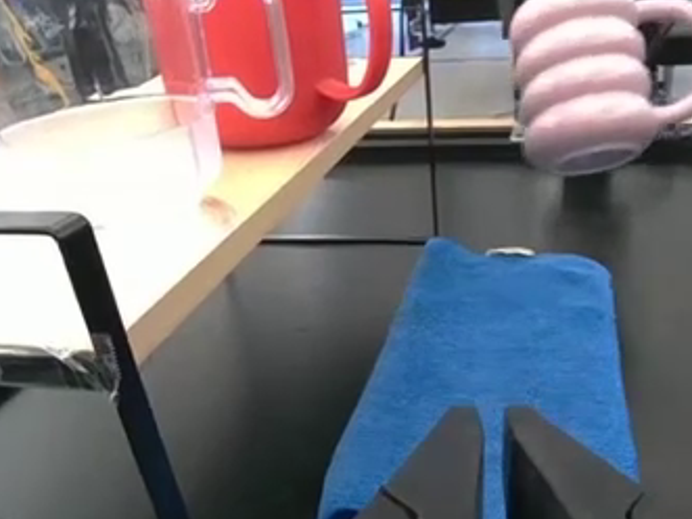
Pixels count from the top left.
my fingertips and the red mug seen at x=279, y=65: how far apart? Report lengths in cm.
16.0 centimetres.
